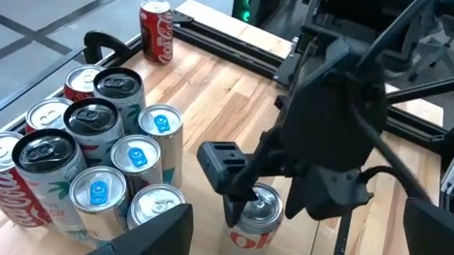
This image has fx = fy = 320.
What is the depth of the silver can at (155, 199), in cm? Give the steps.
Physical span ≈ 5.5 cm
Edges: (128, 213), (177, 189)
Span in the image = √((177 − 128)² + (213 − 189)²) = 55 px
Distance = focal length × physical span / span in the image = 320 × 5.5 / 55 = 32.0 cm
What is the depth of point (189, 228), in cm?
10.5
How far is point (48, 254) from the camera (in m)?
0.431
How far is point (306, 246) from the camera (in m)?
0.467
